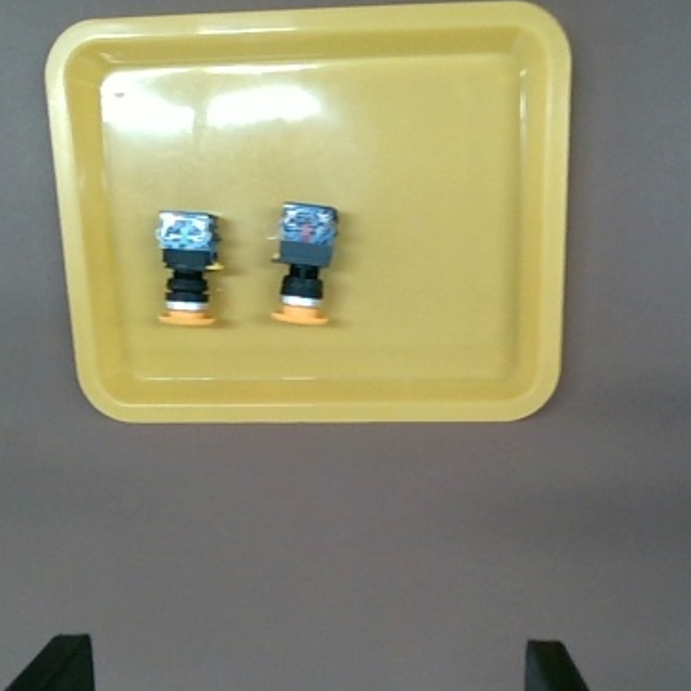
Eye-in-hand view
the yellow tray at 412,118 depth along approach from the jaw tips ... 35 cm.
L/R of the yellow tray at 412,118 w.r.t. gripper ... Right.
